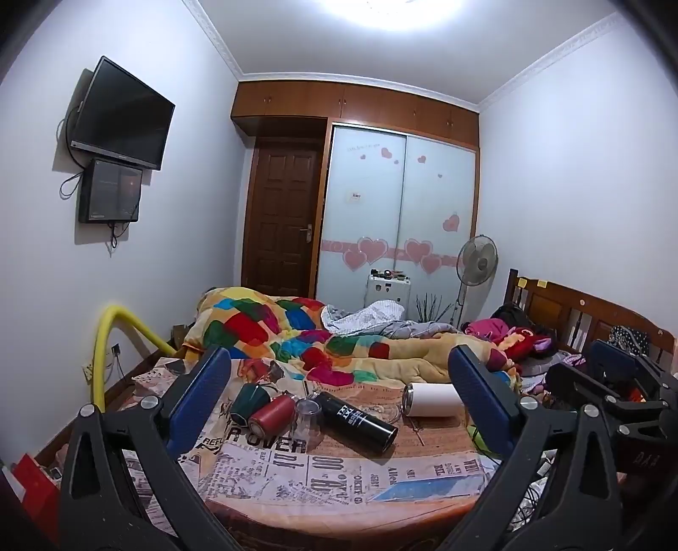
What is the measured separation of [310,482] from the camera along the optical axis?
13.93 inches

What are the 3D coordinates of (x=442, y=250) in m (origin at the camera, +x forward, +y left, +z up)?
(2.432, -1.015, 0.225)

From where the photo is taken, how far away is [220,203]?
2421mm

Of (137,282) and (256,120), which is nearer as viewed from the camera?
(137,282)

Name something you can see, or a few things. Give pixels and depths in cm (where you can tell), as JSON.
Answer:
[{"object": "clear glass", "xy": [306, 418]}, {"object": "red cup", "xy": [271, 413], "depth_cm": 46.5}, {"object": "white cup", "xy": [432, 401], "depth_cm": 52.1}, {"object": "black cup", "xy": [360, 422], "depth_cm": 46.0}, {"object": "newspaper-print board", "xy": [297, 471], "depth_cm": 37.6}, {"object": "green cup", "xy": [250, 401], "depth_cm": 48.5}]

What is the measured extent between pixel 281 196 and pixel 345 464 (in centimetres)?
292.2

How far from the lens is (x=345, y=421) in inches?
18.47

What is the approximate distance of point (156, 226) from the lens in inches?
54.92

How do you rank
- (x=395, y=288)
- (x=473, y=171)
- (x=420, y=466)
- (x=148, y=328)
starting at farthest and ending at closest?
(x=473, y=171) → (x=395, y=288) → (x=148, y=328) → (x=420, y=466)

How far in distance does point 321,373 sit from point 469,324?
1255 millimetres

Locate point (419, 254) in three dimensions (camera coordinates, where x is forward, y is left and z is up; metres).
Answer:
(2.439, -0.769, 0.183)

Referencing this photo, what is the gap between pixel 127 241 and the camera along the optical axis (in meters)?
1.112

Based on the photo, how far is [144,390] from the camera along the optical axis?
21.19 inches

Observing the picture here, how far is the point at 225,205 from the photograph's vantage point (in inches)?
99.78

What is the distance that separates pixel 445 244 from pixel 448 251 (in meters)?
0.077

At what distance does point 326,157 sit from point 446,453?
2.377m

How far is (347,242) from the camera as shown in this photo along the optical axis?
2.432 m

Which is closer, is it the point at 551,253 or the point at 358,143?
the point at 551,253
